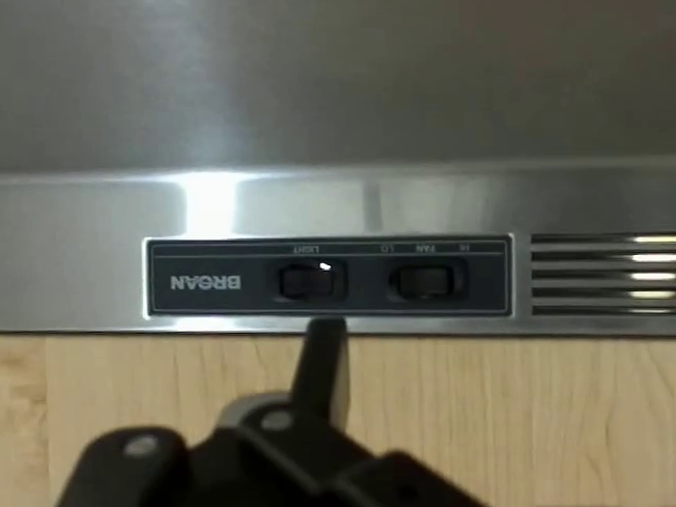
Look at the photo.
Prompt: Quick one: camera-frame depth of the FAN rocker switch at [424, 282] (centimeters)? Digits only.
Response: 27.9

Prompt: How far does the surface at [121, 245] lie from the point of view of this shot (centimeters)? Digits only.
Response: 31.5

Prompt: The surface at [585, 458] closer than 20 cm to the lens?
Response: No.

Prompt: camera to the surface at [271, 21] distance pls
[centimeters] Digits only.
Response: 21.3

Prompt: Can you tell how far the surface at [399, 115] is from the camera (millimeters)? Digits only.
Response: 251

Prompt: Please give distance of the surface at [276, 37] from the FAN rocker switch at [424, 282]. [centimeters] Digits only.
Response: 10.5

